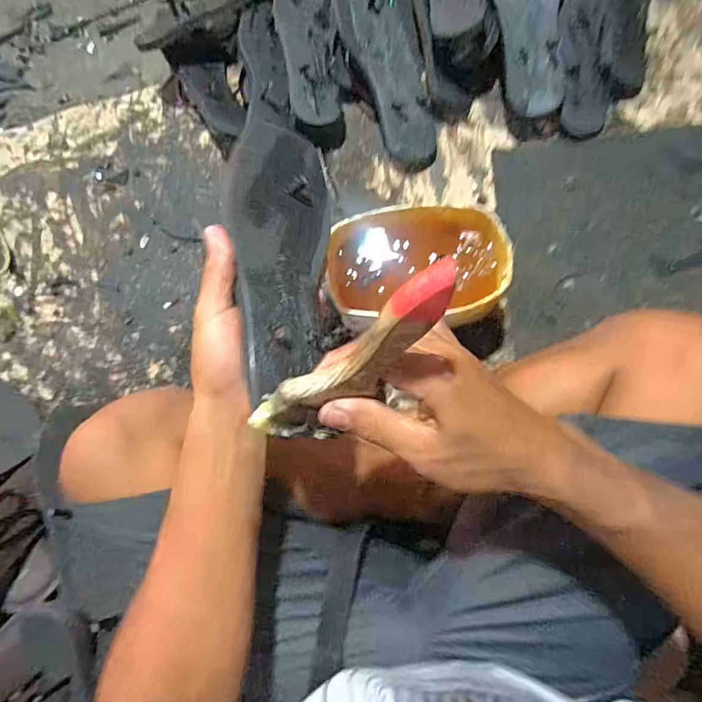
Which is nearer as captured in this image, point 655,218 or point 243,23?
point 655,218

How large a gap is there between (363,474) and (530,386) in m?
0.180

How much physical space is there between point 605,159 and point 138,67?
0.679m

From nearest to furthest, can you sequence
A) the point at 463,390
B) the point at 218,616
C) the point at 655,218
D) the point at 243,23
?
the point at 463,390 → the point at 218,616 → the point at 655,218 → the point at 243,23

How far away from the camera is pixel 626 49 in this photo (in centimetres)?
56.6

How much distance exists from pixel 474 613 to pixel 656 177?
0.537m

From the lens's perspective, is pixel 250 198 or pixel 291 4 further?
pixel 291 4

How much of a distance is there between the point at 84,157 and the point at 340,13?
41.8cm

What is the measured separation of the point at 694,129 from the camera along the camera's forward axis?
56.4 cm

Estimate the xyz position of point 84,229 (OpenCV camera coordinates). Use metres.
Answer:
(-0.384, -0.176, 0.661)

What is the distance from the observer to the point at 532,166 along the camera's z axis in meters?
0.585

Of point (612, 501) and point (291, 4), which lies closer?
point (612, 501)

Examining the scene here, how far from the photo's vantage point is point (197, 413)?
0.320 meters

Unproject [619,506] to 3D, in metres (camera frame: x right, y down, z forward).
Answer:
(0.143, 0.082, 0.249)

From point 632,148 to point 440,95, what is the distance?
0.817 ft

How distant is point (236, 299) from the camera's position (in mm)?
325

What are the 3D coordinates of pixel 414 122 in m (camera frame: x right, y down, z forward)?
(0.084, -0.301, 0.600)

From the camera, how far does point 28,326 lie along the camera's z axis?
0.652 m

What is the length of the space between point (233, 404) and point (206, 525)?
0.271 feet

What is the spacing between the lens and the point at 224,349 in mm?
317

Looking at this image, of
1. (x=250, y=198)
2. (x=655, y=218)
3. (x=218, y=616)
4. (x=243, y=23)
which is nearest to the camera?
(x=218, y=616)

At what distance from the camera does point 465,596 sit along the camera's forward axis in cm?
41.9

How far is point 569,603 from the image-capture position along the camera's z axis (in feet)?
1.297
